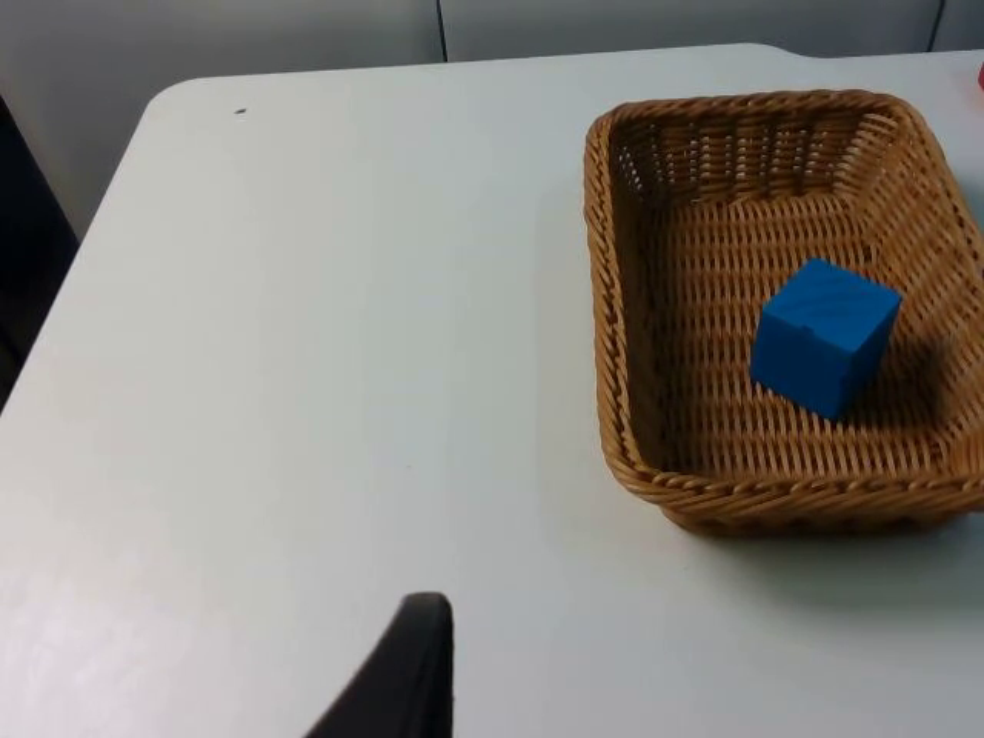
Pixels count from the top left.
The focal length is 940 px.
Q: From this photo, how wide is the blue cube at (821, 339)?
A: 2.6 inches
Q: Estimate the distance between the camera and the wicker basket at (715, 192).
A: 24.4 inches
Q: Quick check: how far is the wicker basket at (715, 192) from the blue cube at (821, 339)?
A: 7.6 inches
